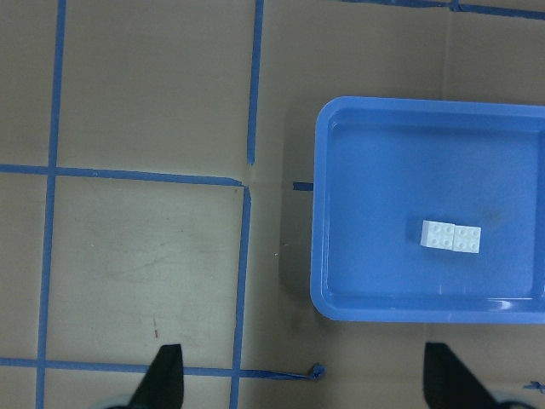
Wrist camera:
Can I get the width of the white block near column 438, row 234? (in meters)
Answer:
~0.038 m
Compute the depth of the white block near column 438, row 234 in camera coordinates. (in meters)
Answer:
~0.488 m
